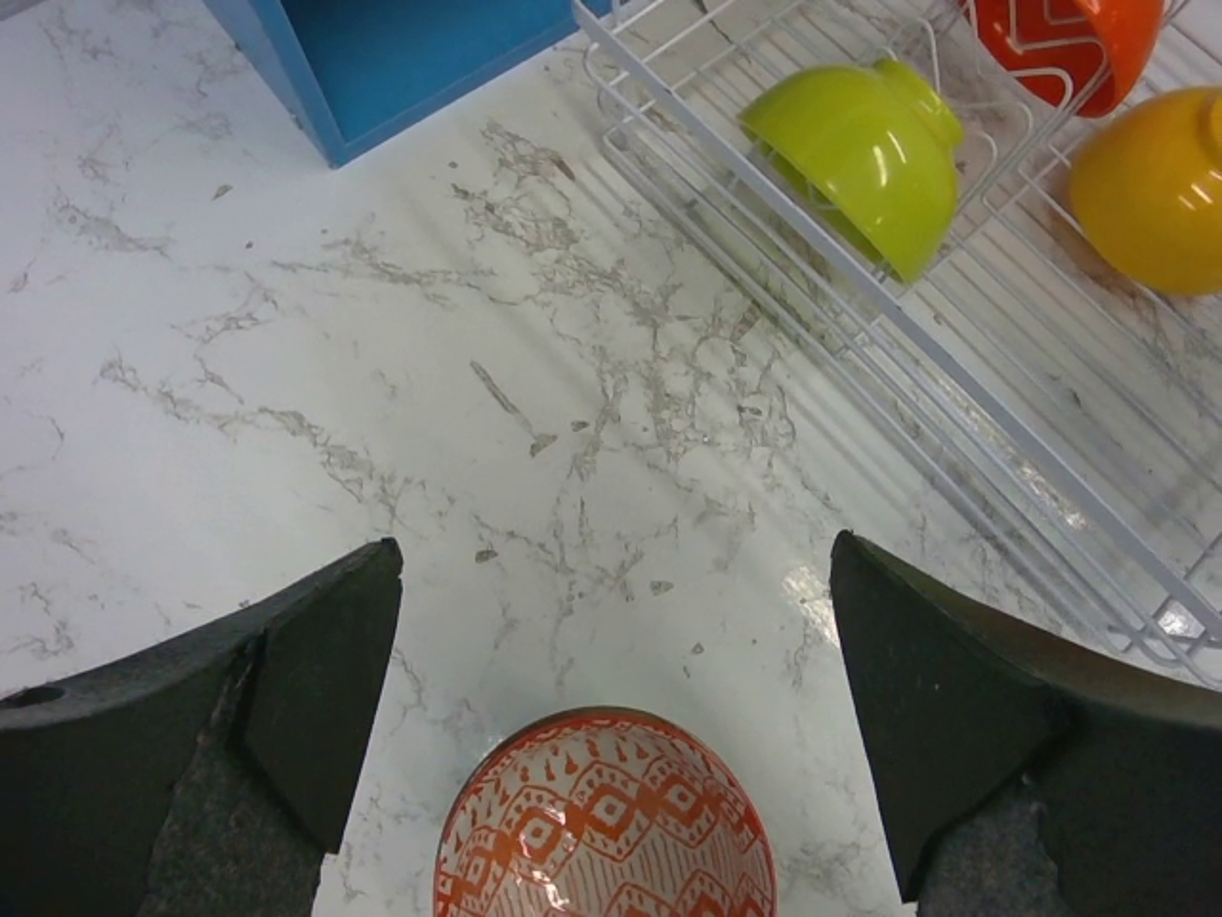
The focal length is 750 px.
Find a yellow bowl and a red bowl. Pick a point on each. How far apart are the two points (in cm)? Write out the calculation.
Yellow bowl: at (1148, 172), depth: about 37.5 cm
Red bowl: at (600, 810), depth: about 30.2 cm
Offset across the image: about 39.8 cm
Depth offset = 37.5 - 30.2 = 7.3 cm
Straight-line distance = sqrt(offset across the image^2 + depth offset^2) = sqrt(39.8^2 + 7.3^2) = 40.5 cm
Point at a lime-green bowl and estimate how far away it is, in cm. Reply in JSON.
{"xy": [863, 138], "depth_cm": 30.2}
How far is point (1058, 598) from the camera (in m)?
0.369
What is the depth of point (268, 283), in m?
0.393
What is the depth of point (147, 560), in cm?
35.2
